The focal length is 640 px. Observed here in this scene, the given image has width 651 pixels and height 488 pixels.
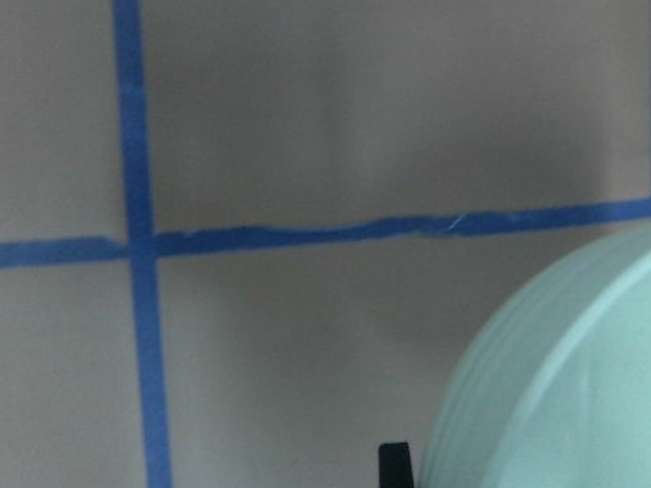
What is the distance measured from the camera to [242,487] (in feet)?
0.89

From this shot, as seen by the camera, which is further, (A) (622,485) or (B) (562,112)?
(B) (562,112)

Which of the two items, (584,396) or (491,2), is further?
(491,2)

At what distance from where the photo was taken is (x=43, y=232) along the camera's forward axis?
9.73 inches

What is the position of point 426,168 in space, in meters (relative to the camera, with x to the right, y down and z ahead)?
(0.044, -0.032, 0.273)

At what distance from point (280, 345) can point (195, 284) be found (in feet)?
0.14

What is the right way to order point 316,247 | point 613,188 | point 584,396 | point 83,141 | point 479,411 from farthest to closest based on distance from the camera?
point 613,188 → point 316,247 → point 83,141 → point 584,396 → point 479,411

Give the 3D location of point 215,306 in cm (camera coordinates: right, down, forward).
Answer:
(-4.4, 2.5, 26.2)

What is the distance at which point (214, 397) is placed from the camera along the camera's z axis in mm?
265

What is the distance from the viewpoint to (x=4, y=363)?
9.79 inches

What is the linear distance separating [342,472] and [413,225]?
4.41 inches

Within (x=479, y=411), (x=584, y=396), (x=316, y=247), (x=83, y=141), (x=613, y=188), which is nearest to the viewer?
(x=479, y=411)

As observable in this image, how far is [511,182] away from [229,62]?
0.13 m

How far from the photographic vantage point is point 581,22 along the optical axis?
11.05 inches

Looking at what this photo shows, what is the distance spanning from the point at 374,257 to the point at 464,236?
4.2 centimetres

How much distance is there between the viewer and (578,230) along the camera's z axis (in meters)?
0.29

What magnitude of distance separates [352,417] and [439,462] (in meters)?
0.15

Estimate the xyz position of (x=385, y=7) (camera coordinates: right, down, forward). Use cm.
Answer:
(2.5, -9.7, 26.3)

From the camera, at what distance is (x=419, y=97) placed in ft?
0.89

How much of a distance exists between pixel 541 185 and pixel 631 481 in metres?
0.15

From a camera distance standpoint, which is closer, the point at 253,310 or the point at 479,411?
the point at 479,411

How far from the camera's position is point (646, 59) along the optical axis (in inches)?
11.36

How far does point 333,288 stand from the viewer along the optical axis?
0.27 metres
